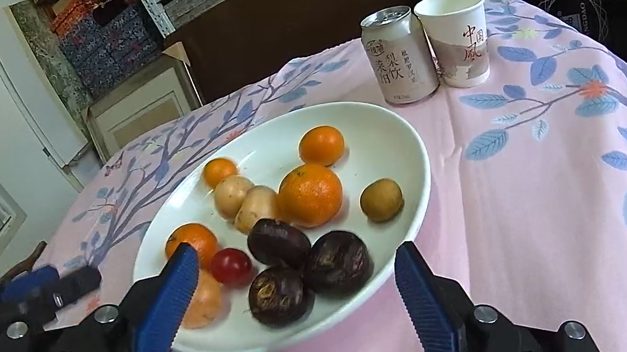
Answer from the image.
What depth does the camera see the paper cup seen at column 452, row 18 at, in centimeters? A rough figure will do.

Depth: 25 centimeters.

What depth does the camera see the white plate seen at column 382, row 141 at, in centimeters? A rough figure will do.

Depth: 27 centimeters.

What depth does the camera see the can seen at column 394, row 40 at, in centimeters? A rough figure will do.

Depth: 29 centimeters.

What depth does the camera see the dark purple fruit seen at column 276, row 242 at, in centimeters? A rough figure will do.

Depth: 20 centimeters.

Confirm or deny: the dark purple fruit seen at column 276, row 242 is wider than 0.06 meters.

No

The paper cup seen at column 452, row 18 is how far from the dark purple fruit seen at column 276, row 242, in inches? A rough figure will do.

About 9 inches.

